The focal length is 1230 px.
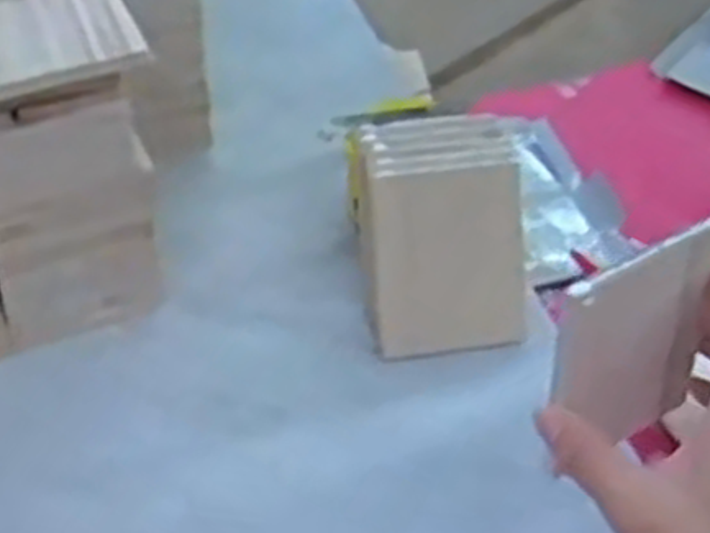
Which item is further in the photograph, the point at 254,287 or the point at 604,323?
the point at 254,287

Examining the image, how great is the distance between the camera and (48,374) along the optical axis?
27.51 inches

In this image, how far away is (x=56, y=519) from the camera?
641mm

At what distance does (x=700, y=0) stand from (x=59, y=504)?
74.6 centimetres

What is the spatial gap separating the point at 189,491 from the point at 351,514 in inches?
3.43

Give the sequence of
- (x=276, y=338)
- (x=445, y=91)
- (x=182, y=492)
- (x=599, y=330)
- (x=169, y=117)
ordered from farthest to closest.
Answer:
1. (x=445, y=91)
2. (x=169, y=117)
3. (x=276, y=338)
4. (x=182, y=492)
5. (x=599, y=330)

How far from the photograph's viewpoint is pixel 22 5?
60.9cm

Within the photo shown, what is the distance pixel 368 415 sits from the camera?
0.693m

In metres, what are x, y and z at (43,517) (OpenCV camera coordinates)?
(-0.160, 0.129, 0.641)

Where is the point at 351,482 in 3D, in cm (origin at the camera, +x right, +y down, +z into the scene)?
(-0.2, 11.7, 66.7)

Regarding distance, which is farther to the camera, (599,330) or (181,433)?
(181,433)

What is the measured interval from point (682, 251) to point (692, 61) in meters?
0.483

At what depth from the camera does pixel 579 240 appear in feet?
2.684

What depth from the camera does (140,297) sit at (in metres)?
0.732

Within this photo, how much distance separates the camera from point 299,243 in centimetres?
79.4

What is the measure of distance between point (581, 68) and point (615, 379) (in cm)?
51.5

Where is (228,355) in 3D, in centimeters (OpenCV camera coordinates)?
(-7.3, 5.1, 71.8)

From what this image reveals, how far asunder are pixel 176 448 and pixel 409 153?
0.692ft

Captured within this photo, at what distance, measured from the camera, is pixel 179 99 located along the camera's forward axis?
805 millimetres

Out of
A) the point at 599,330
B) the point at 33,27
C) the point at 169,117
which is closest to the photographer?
the point at 599,330

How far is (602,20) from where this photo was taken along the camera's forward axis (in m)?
1.008

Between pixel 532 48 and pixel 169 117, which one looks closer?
pixel 169 117

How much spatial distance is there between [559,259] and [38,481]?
13.94 inches
